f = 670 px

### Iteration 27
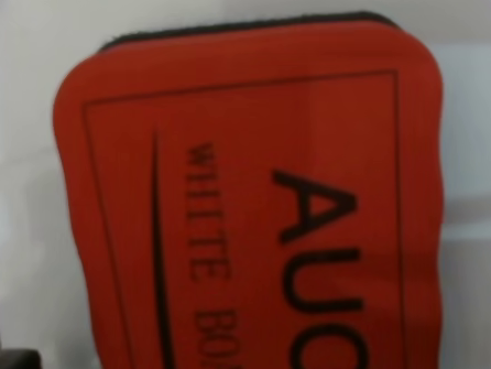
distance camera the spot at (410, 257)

10.6 centimeters

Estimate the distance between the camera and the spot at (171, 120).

10.1 centimeters


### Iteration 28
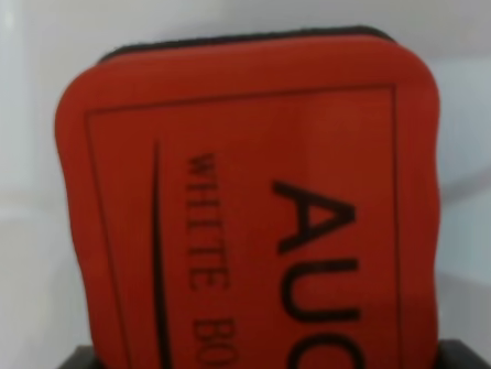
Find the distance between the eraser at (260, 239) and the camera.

10.2 centimeters

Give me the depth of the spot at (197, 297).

10.4 centimeters

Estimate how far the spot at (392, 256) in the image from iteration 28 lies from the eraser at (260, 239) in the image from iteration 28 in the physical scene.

2.1 centimeters

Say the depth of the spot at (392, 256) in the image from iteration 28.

10.3 centimeters


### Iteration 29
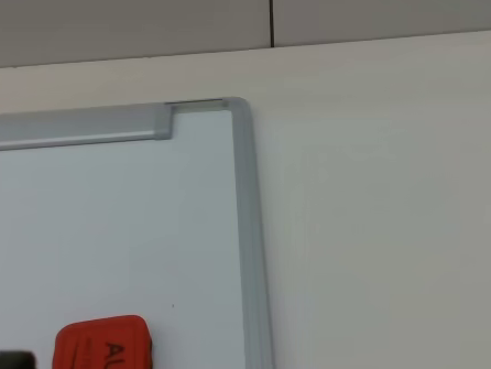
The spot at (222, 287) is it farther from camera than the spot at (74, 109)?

no

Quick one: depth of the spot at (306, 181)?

52.3 centimeters

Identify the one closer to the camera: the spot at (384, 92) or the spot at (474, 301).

the spot at (474, 301)

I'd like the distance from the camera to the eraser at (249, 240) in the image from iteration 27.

10.5 centimeters

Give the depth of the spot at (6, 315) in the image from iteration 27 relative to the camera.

13.9 centimeters

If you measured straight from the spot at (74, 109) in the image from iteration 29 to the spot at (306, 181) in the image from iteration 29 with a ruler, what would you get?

22.2 centimeters

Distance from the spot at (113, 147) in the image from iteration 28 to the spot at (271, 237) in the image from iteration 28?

2.7 centimeters

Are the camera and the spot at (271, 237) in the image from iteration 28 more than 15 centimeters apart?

no

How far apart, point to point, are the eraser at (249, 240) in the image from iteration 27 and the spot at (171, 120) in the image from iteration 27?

2.2 centimeters

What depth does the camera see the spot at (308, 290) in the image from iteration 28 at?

10.4 centimeters

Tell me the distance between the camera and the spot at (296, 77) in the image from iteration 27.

9.8 centimeters

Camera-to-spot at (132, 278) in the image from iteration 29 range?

46.4 centimeters

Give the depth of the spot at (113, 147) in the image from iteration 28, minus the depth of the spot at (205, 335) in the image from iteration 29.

-33.0 centimeters

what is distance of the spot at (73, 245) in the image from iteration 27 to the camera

13.2 centimeters

